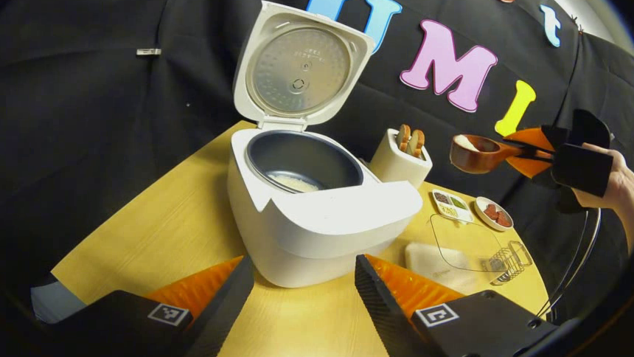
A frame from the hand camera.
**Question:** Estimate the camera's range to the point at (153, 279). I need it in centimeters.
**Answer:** Around 24.9 cm.

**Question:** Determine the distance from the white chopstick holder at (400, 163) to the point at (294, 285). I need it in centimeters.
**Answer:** Around 39.2 cm.

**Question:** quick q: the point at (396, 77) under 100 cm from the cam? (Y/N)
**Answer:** Y.

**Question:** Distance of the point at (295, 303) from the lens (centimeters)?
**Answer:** Around 30.8 cm.

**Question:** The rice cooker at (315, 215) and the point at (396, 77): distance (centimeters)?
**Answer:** Around 69.6 cm.

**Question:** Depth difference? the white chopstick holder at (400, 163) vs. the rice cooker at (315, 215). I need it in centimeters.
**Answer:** Around 30.9 cm.

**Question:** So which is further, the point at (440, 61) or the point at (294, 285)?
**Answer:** The point at (440, 61).

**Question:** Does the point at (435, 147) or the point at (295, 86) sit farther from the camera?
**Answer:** The point at (435, 147).

